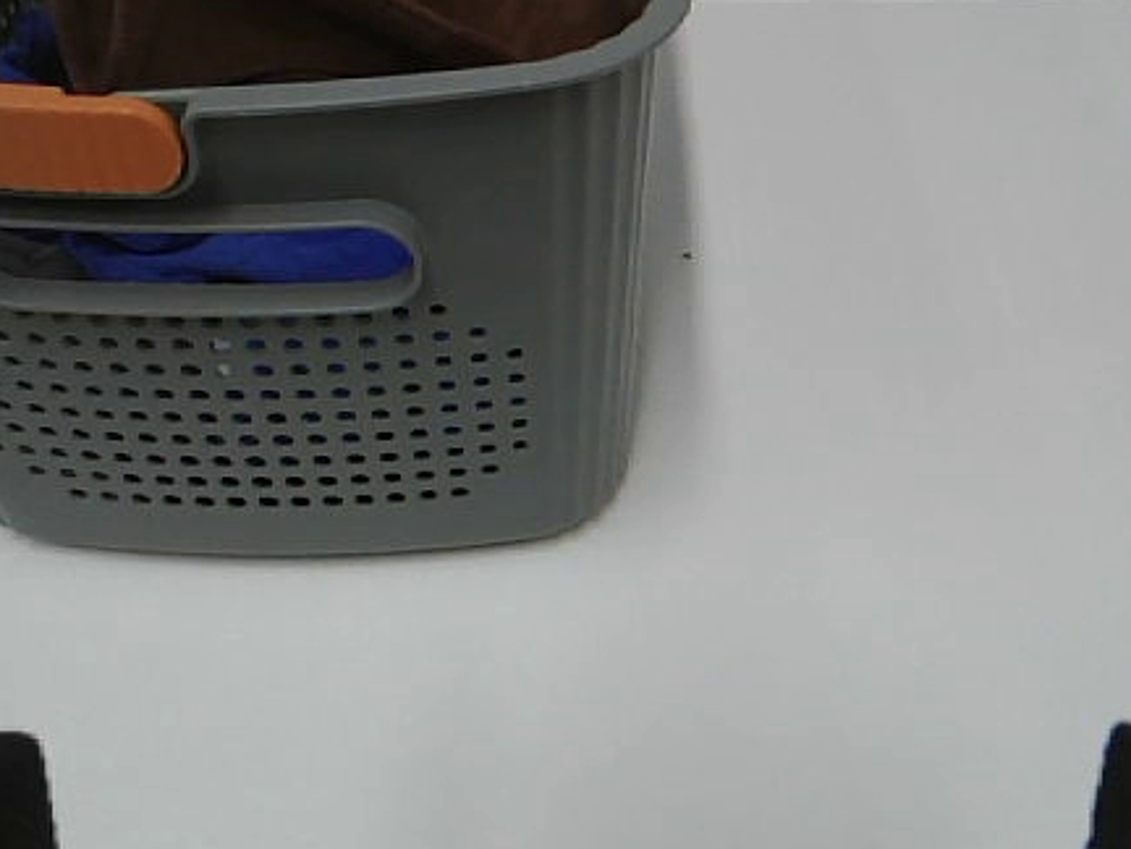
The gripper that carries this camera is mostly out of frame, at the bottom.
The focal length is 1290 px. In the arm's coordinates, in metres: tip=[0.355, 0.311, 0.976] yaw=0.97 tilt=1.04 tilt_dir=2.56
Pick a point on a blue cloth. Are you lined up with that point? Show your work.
Blue cloth: pixel (200, 250)
Where the gripper would land, going straight down: below the picture
Offset right in the picture ≈ -0.106 m
Offset up in the picture ≈ 0.228 m
Picture right, in the arm's axes = (cos(yaw), sin(yaw)) = (cos(0.97), sin(0.97)) = (0.565, 0.825)
Picture up, in the arm's axes = (-sin(yaw), cos(yaw)) = (-0.825, 0.565)
Move = offset right × picture right + offset up × picture up = -0.106 × (0.565, 0.825) + 0.228 × (-0.825, 0.565) = (-0.248, 0.041) m
New position = tip + move = (0.355, 0.311) + (-0.248, 0.041) = (0.107, 0.352) m
Distance to move = √((-0.248)² + 0.041²) = 0.251 m
Lined up (within 0.02 m)? 0.251 ≥ 0.02, so no
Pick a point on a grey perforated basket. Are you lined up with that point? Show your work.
Grey perforated basket: pixel (305, 341)
Where the gripper would land, going straight down: below the picture
Offset right in the picture ≈ -0.077 m
Offset up in the picture ≈ 0.211 m
Picture right, in the arm's axes = (cos(yaw), sin(yaw)) = (cos(0.97), sin(0.97)) = (0.565, 0.825)
Picture up, in the arm's axes = (-sin(yaw), cos(yaw)) = (-0.825, 0.565)
Move = offset right × picture right + offset up × picture up = -0.077 × (0.565, 0.825) + 0.211 × (-0.825, 0.565) = (-0.218, 0.056) m
New position = tip + move = (0.355, 0.311) + (-0.218, 0.056) = (0.137, 0.367) m
Distance to move = √((-0.218)² + 0.056²) = 0.225 m
Lined up (within 0.02 m)? 0.225 ≥ 0.02, so no
